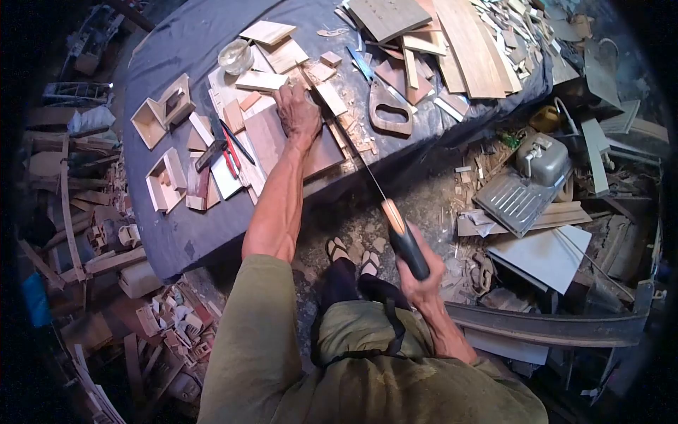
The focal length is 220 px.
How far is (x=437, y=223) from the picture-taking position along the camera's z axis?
1.239m

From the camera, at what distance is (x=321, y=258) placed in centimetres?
127.9

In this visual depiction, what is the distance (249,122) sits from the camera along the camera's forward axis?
0.425m

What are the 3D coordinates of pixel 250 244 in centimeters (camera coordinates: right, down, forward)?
(-10.8, 4.0, 24.8)

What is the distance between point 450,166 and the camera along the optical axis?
120.8 centimetres

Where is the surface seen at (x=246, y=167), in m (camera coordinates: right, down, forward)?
(-0.206, -0.098, 0.445)

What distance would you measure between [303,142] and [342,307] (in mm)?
442

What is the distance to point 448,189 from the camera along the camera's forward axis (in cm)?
122.2

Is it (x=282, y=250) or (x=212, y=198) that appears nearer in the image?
(x=282, y=250)

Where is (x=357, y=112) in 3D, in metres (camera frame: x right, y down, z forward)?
(0.040, -0.227, 0.460)

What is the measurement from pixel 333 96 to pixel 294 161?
0.608ft

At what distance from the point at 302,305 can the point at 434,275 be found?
118.5 centimetres

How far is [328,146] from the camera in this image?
16.57 inches

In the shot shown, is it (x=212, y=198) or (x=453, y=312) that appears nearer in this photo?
(x=212, y=198)

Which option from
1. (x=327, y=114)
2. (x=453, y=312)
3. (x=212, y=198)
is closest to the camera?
(x=327, y=114)

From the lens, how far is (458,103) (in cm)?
44.5

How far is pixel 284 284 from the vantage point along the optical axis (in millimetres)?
218

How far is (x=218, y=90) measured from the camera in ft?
1.441

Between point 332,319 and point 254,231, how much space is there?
390mm

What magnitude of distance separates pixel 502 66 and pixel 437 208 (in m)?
0.942

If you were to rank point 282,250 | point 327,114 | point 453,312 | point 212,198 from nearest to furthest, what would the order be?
1. point 282,250
2. point 327,114
3. point 212,198
4. point 453,312

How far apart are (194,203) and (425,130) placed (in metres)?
0.592
